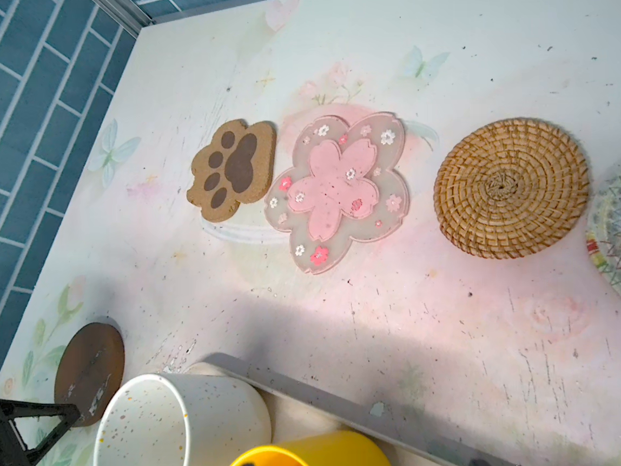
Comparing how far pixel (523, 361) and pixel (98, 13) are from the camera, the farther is pixel (98, 13).
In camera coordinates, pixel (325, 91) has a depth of 41 centimetres.
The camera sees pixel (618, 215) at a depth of 22 centimetres.
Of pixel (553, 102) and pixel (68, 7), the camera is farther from pixel (68, 7).
